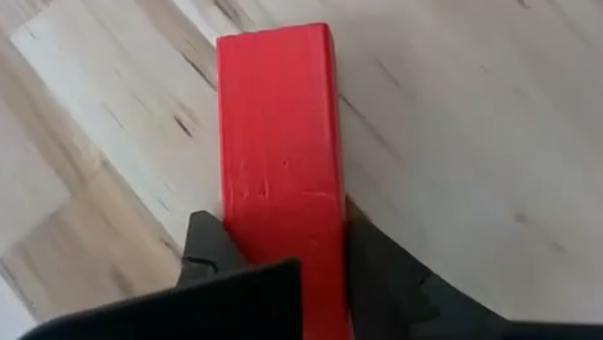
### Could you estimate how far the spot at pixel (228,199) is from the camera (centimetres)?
Its depth is about 9.5 centimetres.

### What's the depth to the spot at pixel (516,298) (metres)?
Approximately 0.107 metres.

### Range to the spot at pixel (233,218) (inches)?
Maybe 3.7 inches.

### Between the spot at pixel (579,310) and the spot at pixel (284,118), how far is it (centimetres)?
Around 8.8 centimetres, point to point.

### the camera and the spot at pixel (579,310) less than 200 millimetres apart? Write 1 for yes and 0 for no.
1

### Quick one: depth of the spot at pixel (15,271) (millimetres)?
Around 113 millimetres.

